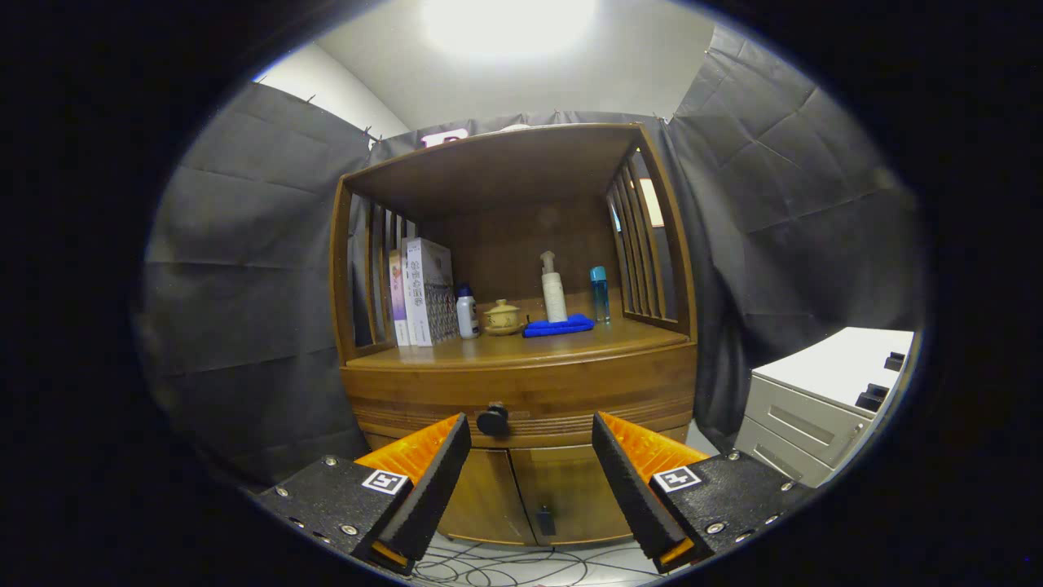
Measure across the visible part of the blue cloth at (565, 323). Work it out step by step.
True size ≈ 13.3 cm
Edge pixels: (524, 330), (593, 320)
Apparent size = √((593 − 524)² + (330 − 320)²) = 70 px
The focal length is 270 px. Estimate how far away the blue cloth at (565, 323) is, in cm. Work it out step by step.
Depth = focal length × true size ÷ apparent size = 270 × 13.3 ÷ 70 = 51.3 cm
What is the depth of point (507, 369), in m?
0.318
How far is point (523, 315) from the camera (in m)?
0.687
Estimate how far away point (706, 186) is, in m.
0.891
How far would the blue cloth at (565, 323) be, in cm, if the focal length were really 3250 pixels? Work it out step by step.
Depth = focal length × true size ÷ apparent size = 3250 × 13.3 ÷ 70 = 617.5 cm
